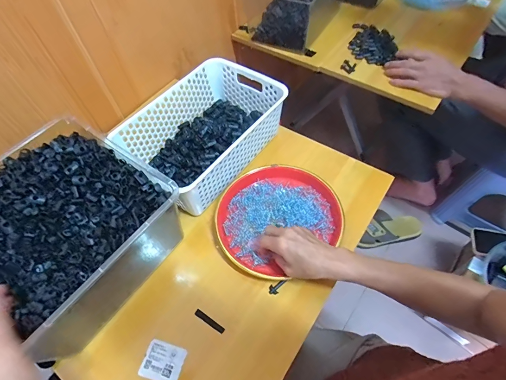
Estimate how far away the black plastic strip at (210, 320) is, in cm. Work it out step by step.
Endpoints: (195, 311), (224, 332)
Actual size ~ 5.5 cm
Size in pixels = sqrt((224 - 195)**2 + (332 - 311)**2) = 36 px
Focal length ~ 310 px
Distance from the camera = focal length * actual size / size in pixels = 310 * 5.5 / 36 = 47.4 cm
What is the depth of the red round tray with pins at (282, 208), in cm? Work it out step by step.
Endpoints: (214, 220), (344, 220)
Actual size ~ 24.1 cm
Size in pixels = 344 - 214 = 130 px
Distance from the camera = focal length * actual size / size in pixels = 310 * 24.1 / 130 = 57.5 cm
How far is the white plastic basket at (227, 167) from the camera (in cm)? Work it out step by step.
Endpoints: (287, 87), (177, 203)
Actual size ~ 31.8 cm
Size in pixels = sqrt((287 - 177)**2 + (203 - 87)**2) = 160 px
Distance from the camera = focal length * actual size / size in pixels = 310 * 31.8 / 160 = 61.6 cm
